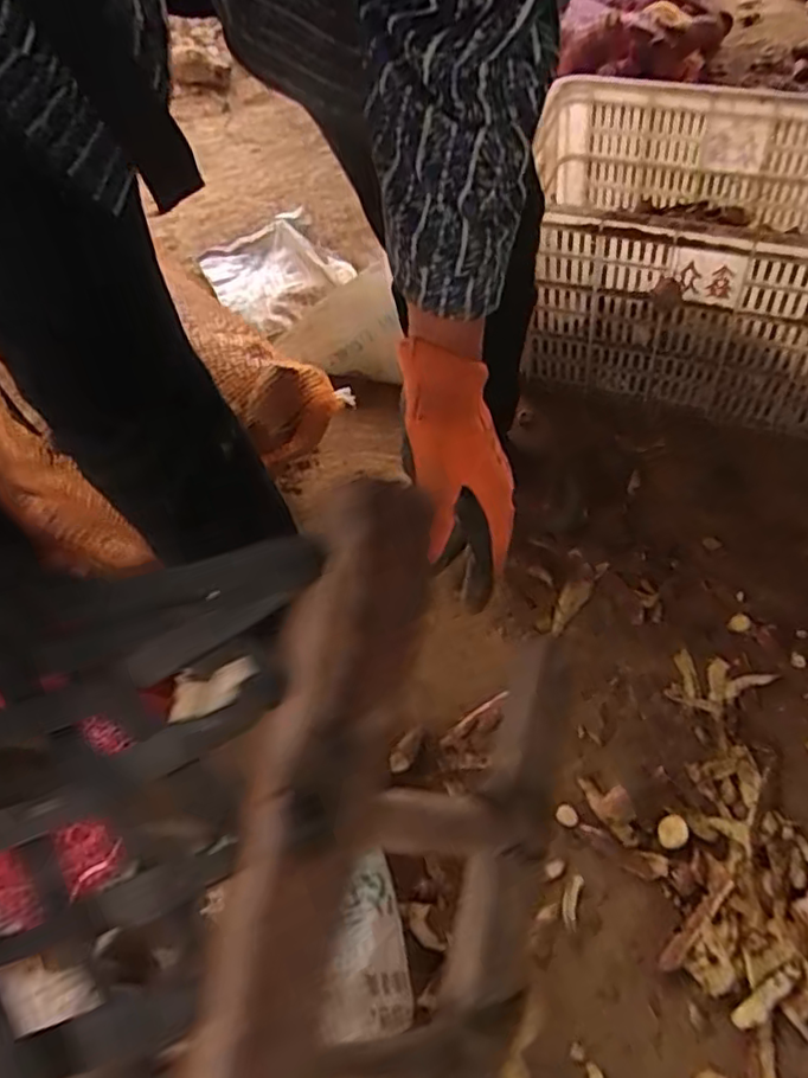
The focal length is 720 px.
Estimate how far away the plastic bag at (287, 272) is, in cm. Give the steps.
Edges: (215, 295), (310, 221)
Real size ≈ 19.9 cm
Apparent size = sqrt((310 - 215)^2 + (295 - 221)^2) = 120 px
Distance from the camera = focal length * real size / apparent size = 720 * 19.9 / 120 = 119.4 cm
